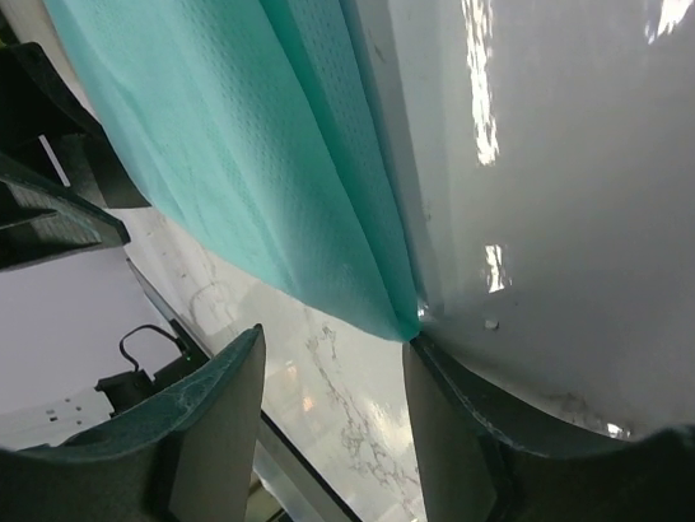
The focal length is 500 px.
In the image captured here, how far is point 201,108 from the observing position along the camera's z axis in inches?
5.14

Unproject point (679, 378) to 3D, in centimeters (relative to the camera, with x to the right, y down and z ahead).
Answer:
(5.6, 2.0, 8.3)

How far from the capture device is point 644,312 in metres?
0.082

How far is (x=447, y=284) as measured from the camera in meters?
0.123

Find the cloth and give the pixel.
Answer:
(228, 155)

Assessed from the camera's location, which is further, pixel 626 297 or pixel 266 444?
pixel 266 444

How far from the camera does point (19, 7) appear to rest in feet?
1.285

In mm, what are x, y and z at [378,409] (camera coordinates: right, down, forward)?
(13, 64, 214)

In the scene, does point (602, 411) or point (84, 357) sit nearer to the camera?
point (602, 411)

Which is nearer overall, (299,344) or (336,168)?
(336,168)

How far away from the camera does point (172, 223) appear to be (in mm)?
358

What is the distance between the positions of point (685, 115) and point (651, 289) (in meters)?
0.029

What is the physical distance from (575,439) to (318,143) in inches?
3.05

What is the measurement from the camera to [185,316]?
0.605 m

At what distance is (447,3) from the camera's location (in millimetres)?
81

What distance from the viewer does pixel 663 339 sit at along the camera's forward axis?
0.081 metres

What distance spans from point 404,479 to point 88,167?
0.251 metres

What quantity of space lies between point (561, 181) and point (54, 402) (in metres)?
0.634
